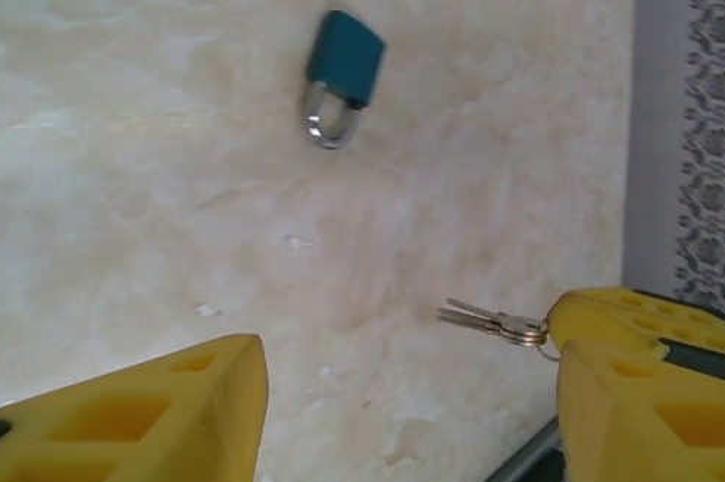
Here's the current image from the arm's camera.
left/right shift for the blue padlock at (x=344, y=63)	3.2 cm left
